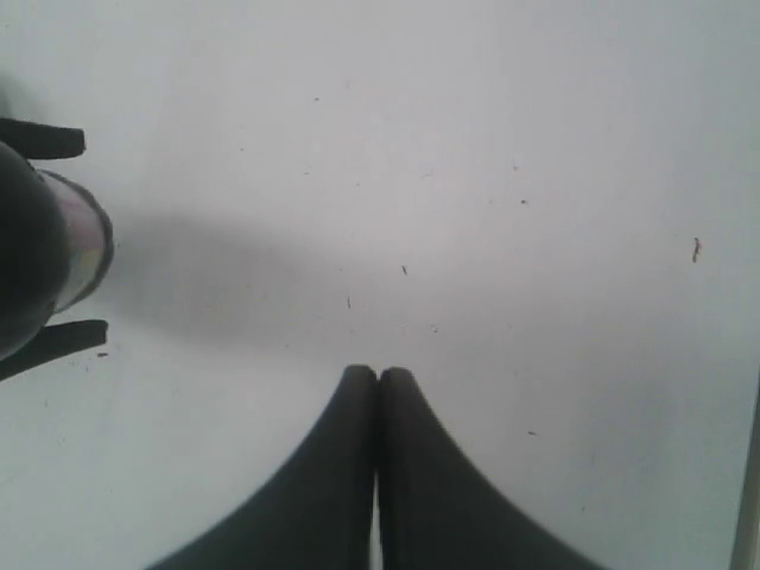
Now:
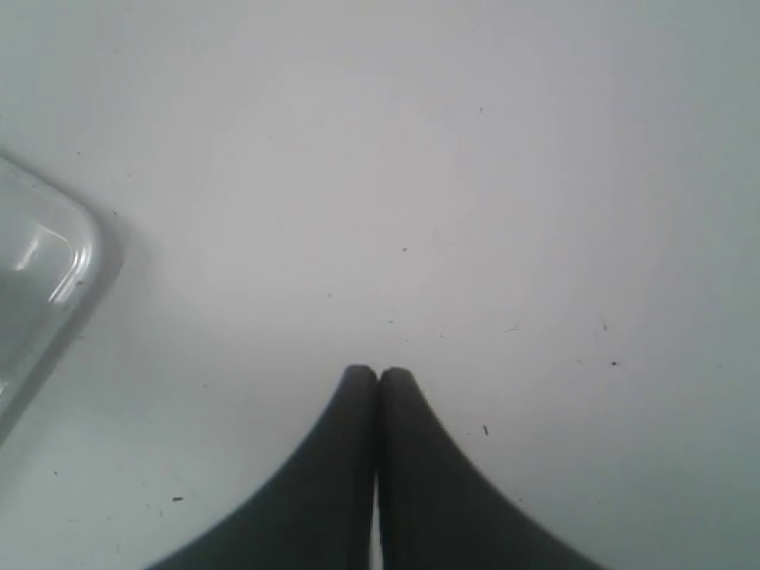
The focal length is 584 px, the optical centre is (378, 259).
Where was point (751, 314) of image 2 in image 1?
[647, 149]
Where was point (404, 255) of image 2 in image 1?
[316, 106]
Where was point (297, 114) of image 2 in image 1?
out of view
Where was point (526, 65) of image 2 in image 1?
out of view
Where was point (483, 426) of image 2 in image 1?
[401, 269]
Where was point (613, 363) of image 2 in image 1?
[521, 203]
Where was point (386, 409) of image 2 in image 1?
on the gripper
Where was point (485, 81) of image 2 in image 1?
out of view
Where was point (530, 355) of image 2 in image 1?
[443, 200]
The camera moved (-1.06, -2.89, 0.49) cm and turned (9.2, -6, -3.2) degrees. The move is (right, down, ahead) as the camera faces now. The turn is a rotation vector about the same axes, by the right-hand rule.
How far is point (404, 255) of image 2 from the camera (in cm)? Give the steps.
Same point in image 1: (316, 106)
Lens distortion: small
With the camera's turn undone = (316, 106) rotated by (-9.2, 6, 3.2) degrees = (384, 202)
Disparity in y = 202 - 255 = -53 px
Pixels from centre = 202 - 259 = -57 px
Depth = (focal length * move down - pixels from centre * move ahead) / disparity = (584 * (-2.89) - (-57) * 0.49) / (-53) = (-1687.76 - (-27.93)) / (-53) = -1659.83 / (-53) = 31.3 cm
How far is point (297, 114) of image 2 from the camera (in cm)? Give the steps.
Same point in image 1: out of view, so can't triangulate
Depth: about 33.5 cm
